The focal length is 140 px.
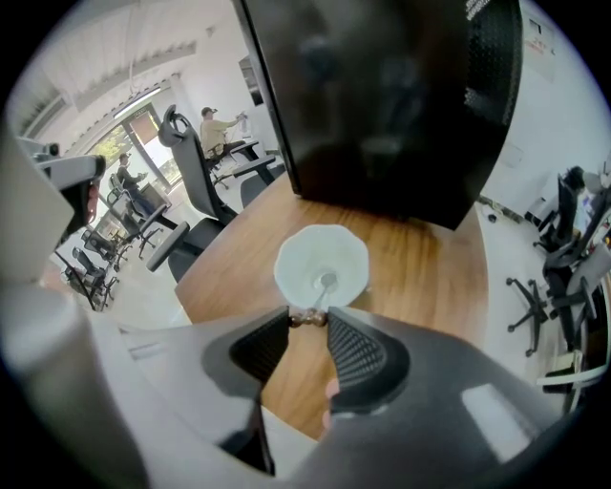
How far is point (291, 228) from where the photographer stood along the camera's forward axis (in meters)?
0.314

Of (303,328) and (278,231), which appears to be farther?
(278,231)

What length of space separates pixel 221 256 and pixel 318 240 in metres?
0.251

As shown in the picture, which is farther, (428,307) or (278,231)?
(278,231)

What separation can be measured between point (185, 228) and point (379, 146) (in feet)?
2.117

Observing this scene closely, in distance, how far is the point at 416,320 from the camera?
0.161 m

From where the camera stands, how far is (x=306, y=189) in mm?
334

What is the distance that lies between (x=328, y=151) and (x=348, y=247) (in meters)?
0.173

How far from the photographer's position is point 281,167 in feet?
3.706

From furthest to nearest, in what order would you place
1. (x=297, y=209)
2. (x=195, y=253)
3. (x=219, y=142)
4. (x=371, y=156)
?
(x=219, y=142), (x=195, y=253), (x=297, y=209), (x=371, y=156)

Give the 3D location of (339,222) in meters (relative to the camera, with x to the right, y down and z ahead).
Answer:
(0.067, -0.036, 0.299)

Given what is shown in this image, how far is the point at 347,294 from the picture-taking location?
135 millimetres

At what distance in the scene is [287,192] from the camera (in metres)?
0.403

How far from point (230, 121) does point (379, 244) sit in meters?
3.656

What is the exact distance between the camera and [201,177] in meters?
0.523

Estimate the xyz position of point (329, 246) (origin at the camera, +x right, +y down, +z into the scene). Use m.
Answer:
(0.029, 0.010, 0.187)

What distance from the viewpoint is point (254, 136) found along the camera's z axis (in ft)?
7.827

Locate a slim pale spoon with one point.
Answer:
(328, 280)
